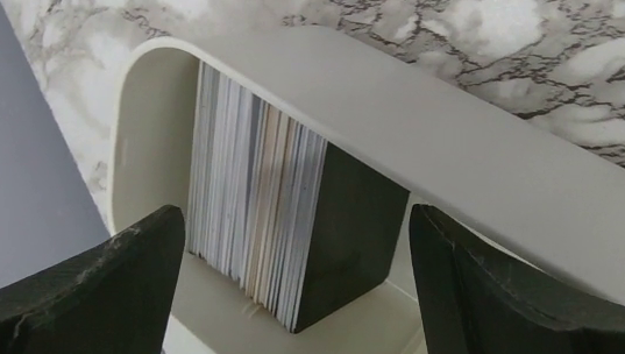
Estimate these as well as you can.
distance camera the spot at (425, 227)
Report lengths in cm.
Answer:
13.1
I want the one farther from the camera, the spot at (423, 52) or the spot at (114, 288).
Answer:
spot at (423, 52)
The spot at (439, 54) and the spot at (360, 135): which is further from the camera?
Answer:
spot at (439, 54)
I'd like the distance from the camera to the spot at (346, 199). Report lengths in cm.
Answer:
17.0
Give me the direct distance from the spot at (439, 54) to the spot at (114, 288). Report lengths in cm.
Answer:
13.3
